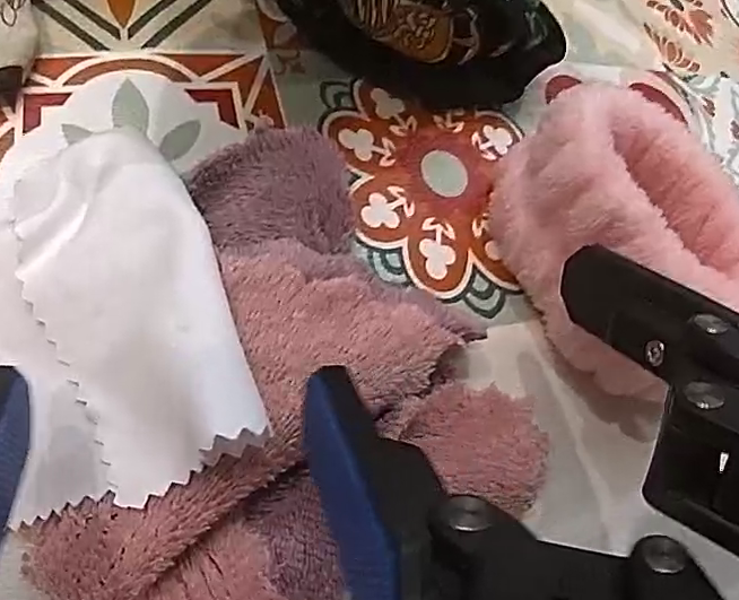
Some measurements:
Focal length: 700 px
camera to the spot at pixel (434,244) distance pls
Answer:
194 millimeters.
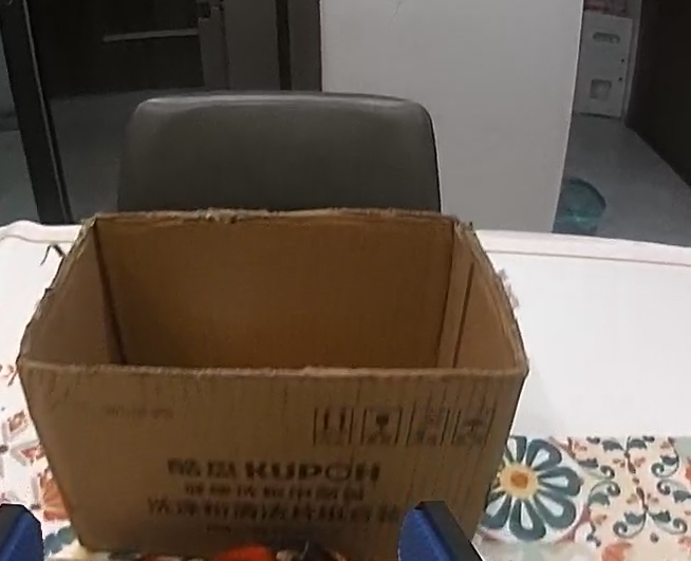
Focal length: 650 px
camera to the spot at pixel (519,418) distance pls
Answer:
460 millimeters.
